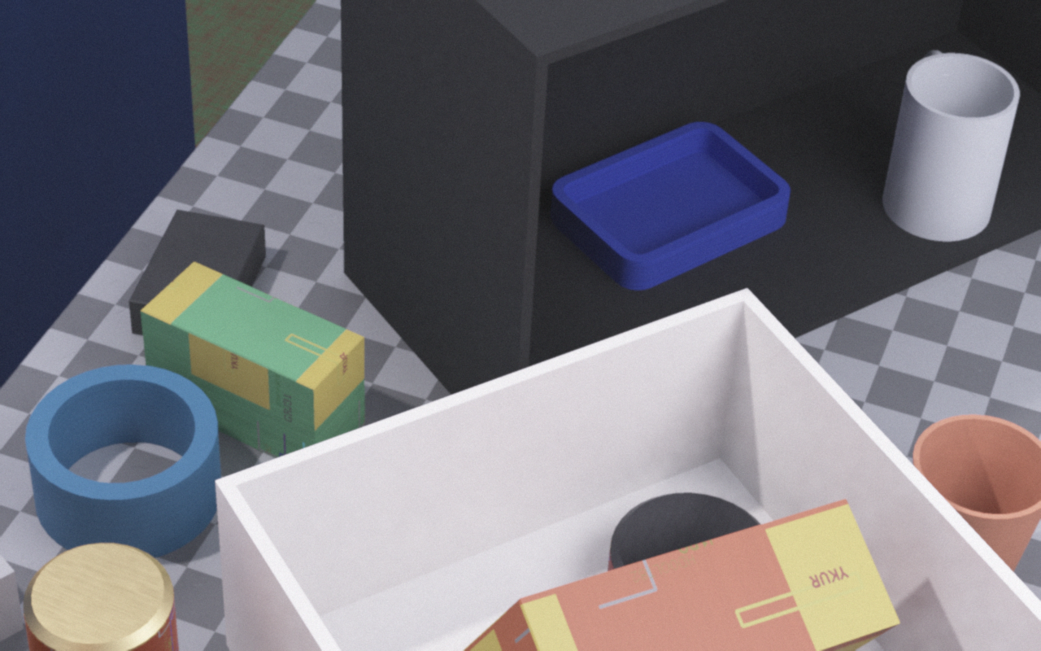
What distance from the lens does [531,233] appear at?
1.12 m

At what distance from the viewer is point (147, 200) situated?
1.92 meters

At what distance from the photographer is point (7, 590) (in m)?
1.11

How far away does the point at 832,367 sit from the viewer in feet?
4.27

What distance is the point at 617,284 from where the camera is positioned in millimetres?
1336

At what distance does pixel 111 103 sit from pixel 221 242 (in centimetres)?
52.0

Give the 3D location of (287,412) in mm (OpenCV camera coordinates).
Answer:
(-124, 47, 1196)

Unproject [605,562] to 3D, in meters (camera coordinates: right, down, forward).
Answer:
(0.045, 0.124, 1.178)

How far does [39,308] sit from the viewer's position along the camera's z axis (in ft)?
5.83

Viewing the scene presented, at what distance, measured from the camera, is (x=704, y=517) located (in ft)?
3.80

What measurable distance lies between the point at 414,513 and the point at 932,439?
26.7 cm

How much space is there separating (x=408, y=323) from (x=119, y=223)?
65.4 cm

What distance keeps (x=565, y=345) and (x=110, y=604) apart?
38.5cm

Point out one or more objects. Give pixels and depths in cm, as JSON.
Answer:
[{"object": "tray", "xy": [668, 205], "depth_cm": 138.8}]

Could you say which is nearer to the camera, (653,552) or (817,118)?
(653,552)

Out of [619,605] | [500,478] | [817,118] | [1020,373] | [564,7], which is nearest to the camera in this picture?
[619,605]

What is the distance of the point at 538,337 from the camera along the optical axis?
1299 mm

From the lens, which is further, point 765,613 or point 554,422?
point 554,422
